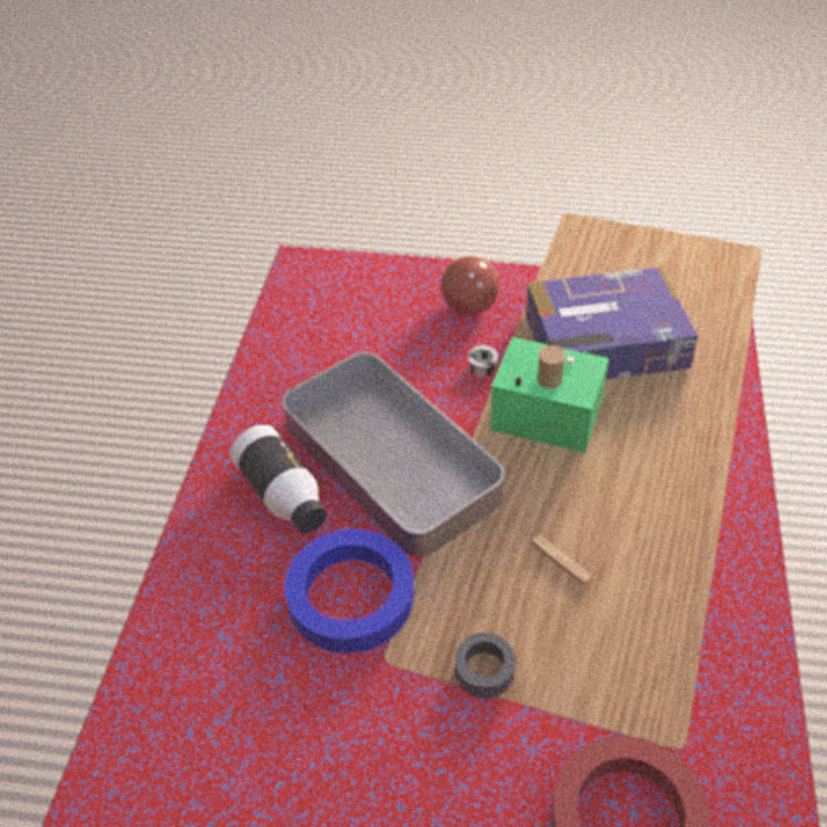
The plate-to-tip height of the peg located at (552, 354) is 1.3 inches.
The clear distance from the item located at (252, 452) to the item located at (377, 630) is 0.7 inches.
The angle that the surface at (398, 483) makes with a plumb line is 90 deg.
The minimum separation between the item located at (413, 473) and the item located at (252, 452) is 0.8 inches.
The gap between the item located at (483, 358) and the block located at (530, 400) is 0.8 inches.
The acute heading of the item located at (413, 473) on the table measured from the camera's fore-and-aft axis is 37 deg.
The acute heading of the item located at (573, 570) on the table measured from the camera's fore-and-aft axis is 41 deg.
